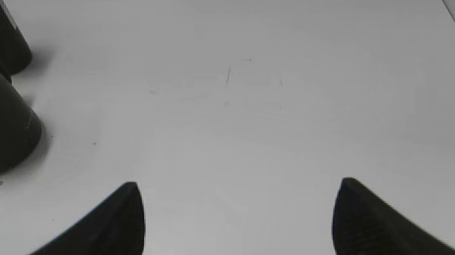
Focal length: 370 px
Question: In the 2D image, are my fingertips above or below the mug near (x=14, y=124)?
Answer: below

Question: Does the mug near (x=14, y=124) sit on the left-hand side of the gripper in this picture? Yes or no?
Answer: yes

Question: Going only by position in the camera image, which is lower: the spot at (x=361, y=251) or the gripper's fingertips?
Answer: the spot at (x=361, y=251)

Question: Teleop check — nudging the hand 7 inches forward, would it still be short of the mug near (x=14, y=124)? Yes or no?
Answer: yes

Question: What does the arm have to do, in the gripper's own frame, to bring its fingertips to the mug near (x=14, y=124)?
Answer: 8.4 inches left, then 2.7 inches down, then 9.3 inches forward

